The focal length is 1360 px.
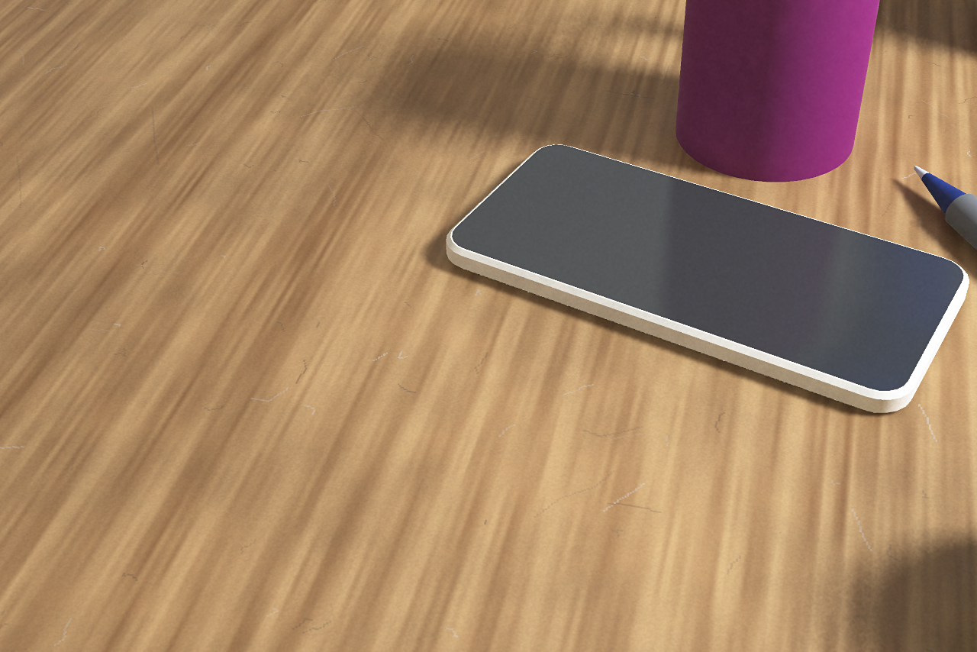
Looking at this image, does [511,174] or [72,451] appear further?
[511,174]

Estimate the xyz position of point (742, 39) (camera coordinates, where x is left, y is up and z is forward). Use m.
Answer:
(-0.084, 0.095, 0.452)

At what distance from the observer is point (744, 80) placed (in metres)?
0.46

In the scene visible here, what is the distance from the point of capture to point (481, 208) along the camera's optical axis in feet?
1.50

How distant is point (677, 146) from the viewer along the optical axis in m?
0.50

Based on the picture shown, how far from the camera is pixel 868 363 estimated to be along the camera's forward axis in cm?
39.3

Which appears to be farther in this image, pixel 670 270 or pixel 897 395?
pixel 670 270

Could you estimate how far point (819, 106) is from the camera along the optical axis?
18.29 inches

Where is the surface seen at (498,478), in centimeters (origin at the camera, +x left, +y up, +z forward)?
(-0.3, -4.1, 37.1)

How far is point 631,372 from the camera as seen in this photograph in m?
0.40

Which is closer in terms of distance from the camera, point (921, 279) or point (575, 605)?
point (575, 605)

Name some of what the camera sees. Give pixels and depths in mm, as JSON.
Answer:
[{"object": "phone", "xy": [717, 274], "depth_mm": 427}]

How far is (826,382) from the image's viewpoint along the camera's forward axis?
38.9cm

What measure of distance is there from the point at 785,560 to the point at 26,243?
0.891 feet

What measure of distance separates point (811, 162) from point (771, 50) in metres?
0.05

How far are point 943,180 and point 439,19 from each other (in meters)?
0.22

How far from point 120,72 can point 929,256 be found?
322mm

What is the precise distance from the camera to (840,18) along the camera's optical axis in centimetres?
44.5
